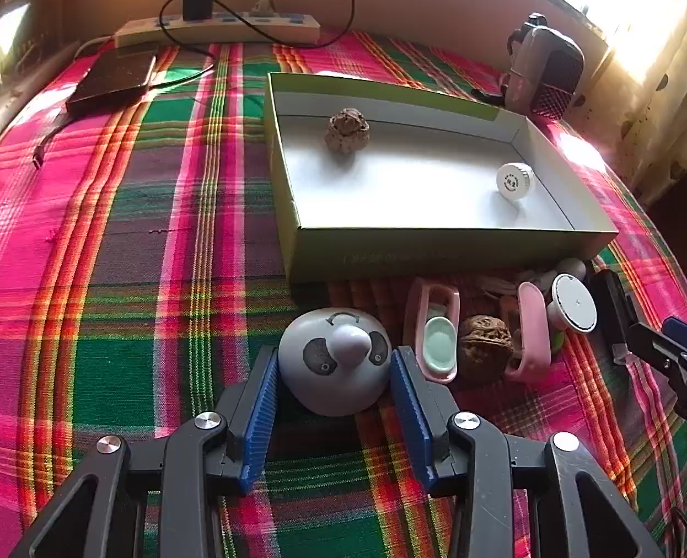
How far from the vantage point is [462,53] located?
49.4 centimetres

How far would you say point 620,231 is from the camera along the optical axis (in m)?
0.271

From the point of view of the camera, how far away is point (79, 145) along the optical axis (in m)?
0.168

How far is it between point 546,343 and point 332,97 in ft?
0.677

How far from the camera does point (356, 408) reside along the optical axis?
11.5 cm

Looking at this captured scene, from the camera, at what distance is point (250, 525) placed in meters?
0.090

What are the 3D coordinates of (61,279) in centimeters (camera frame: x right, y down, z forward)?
(-13.2, 0.1, 11.9)

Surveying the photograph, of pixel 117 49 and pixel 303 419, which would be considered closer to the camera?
pixel 303 419

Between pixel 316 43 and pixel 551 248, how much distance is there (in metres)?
0.357

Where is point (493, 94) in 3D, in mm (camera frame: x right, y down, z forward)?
(198, -239, 366)

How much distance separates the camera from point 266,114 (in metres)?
0.196

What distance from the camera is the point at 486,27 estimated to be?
446 millimetres

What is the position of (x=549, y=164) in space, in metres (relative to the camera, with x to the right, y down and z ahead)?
(0.183, -0.100, 0.249)

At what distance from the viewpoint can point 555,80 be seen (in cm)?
30.0

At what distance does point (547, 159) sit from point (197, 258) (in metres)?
0.287

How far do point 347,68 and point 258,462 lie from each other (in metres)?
0.362

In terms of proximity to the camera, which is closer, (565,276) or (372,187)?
(565,276)

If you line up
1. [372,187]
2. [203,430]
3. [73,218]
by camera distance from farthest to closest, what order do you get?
[372,187] → [73,218] → [203,430]

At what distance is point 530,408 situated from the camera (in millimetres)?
138

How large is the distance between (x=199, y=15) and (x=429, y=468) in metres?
0.463

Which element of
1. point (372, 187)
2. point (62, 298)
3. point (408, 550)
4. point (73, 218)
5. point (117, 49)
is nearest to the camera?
point (408, 550)

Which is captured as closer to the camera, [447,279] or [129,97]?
[447,279]

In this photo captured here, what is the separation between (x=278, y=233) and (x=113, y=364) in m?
0.095
